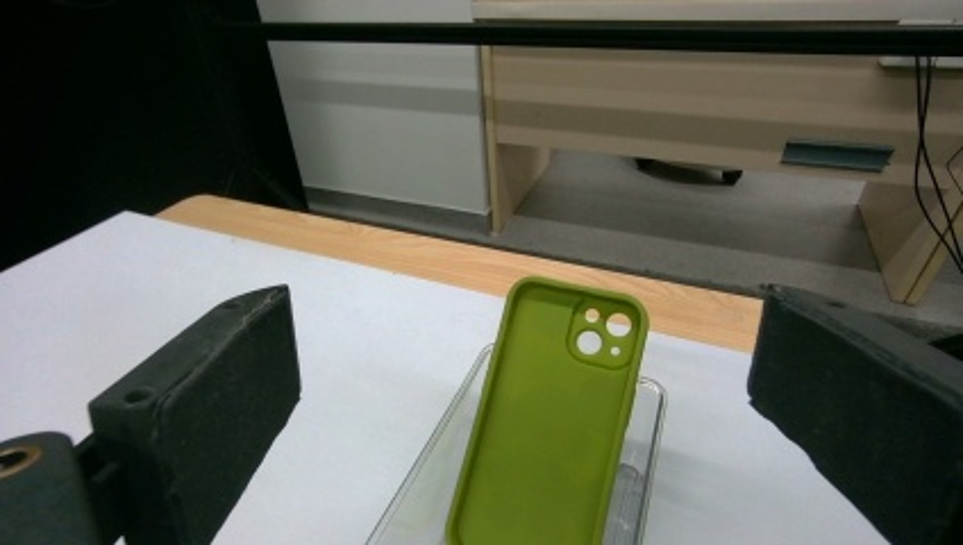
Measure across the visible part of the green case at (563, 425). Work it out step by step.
True span: about 7.3 cm
Edges: (480, 406), (620, 438)
Span in the image = sqrt((620 - 480)^2 + (438 - 406)^2) = 144 px
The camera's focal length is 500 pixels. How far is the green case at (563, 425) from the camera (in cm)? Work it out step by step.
Depth = focal length * true span / span in the image = 500 * 7.3 / 144 = 25.3 cm
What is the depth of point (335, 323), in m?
0.417
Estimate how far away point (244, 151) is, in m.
1.528
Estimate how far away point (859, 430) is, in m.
0.070
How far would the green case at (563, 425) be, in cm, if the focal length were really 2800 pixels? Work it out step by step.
Depth = focal length * true span / span in the image = 2800 * 7.3 / 144 = 141.9 cm
